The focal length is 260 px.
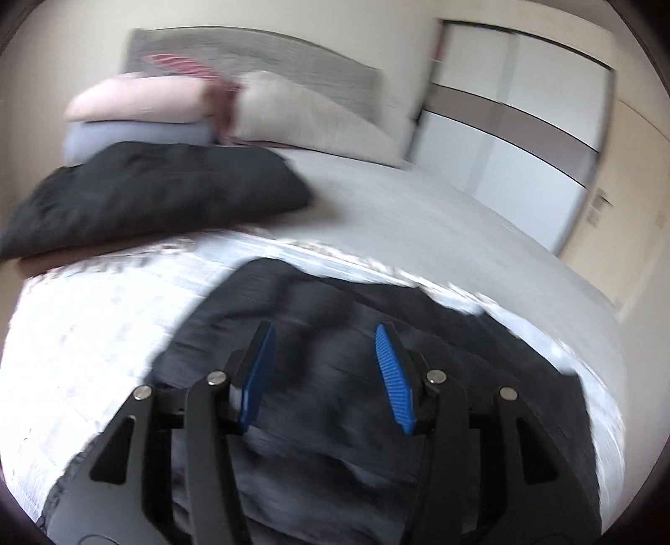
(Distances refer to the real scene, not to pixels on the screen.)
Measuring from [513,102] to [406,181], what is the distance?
56.24 inches

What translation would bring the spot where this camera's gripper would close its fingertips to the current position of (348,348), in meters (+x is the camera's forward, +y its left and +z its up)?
(0.115, -0.022, -0.045)

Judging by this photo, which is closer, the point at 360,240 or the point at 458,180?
the point at 360,240

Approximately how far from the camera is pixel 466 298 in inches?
18.84

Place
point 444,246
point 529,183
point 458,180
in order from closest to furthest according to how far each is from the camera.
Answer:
1. point 444,246
2. point 529,183
3. point 458,180

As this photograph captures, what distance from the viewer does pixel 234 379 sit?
0.076m

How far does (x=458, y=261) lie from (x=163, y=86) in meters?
1.077

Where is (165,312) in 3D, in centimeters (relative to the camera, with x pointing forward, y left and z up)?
(28.9, 21.1, -6.0)

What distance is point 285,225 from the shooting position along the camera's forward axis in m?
0.547

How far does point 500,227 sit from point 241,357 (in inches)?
50.29

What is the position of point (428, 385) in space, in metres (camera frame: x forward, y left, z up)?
(0.073, -0.033, -0.038)

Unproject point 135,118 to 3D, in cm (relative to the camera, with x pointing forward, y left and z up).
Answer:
(57.7, 64.0, 49.5)

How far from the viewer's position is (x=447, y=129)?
190.9 centimetres

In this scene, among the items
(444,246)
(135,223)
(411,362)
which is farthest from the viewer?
(444,246)

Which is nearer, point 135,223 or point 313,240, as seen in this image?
point 135,223

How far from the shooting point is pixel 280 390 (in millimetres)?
202

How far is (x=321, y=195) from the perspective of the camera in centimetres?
74.0

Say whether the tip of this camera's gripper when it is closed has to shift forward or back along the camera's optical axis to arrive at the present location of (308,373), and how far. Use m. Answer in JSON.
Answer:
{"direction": "forward", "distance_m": 0.090}

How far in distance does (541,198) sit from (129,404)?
87.43 inches

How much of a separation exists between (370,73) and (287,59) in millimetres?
717

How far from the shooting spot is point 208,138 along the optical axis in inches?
33.13

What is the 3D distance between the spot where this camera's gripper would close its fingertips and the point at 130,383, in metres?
0.239

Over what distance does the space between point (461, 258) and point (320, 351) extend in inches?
21.75

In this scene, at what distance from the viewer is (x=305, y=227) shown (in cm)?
56.1

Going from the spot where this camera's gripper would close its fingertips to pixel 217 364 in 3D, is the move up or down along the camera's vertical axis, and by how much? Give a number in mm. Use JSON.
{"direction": "down", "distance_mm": 53}

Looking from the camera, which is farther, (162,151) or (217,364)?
(162,151)

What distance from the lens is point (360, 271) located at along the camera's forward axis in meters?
0.472
